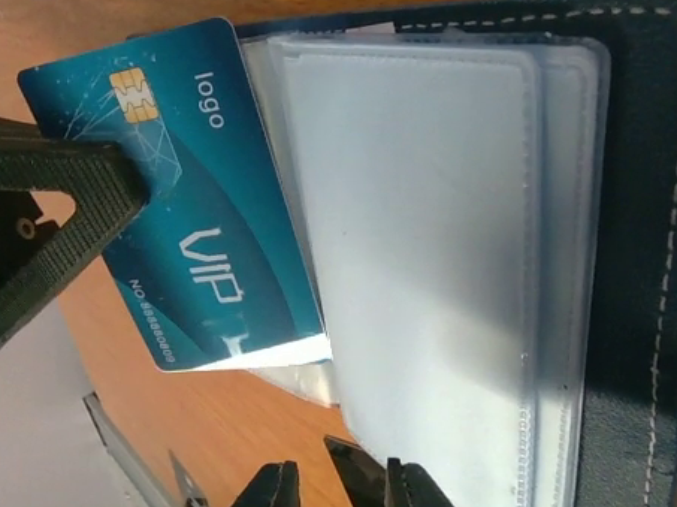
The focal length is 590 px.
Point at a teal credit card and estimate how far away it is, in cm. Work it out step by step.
Location: (208, 269)
Endpoints: (122, 44), (219, 366)
Span in pixels = √((219 - 122)² + (366 - 44)²) = 336 px
Real span ≈ 8.1 cm
Depth = focal length · real span / span in pixels = 590 · 8.1 / 336 = 14.2 cm
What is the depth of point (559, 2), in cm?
7.2
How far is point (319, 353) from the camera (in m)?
0.151
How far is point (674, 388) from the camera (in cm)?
8.2
